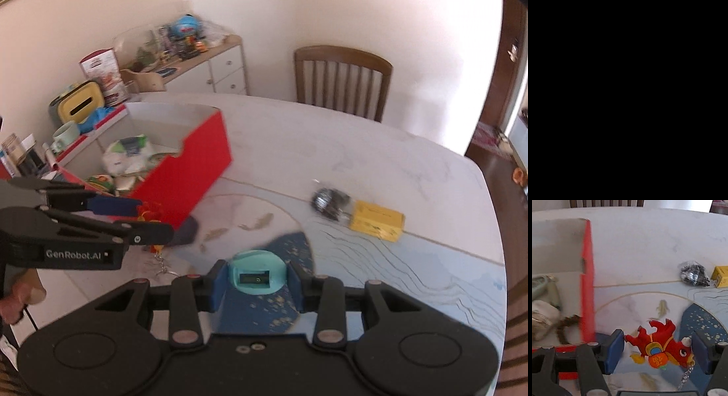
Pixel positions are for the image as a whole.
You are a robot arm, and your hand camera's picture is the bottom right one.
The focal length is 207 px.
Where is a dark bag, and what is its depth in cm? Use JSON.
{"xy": [694, 273], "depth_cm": 37.4}
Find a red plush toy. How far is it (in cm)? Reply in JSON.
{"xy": [660, 346], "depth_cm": 14.4}
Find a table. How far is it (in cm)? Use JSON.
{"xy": [649, 244], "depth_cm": 45.3}
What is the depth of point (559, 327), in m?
0.267
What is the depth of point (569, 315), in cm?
29.8
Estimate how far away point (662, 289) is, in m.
0.368
